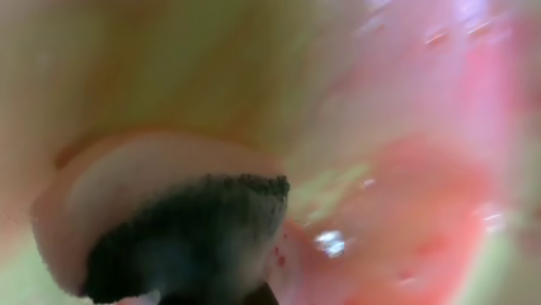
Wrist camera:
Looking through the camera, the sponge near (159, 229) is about 0.082 m away.
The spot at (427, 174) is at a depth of 0.100 m.
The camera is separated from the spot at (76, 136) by 0.086 m.
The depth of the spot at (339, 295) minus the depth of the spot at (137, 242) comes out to 0.020 m.
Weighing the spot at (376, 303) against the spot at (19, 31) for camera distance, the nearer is the spot at (19, 31).
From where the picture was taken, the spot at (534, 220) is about 0.106 m away.
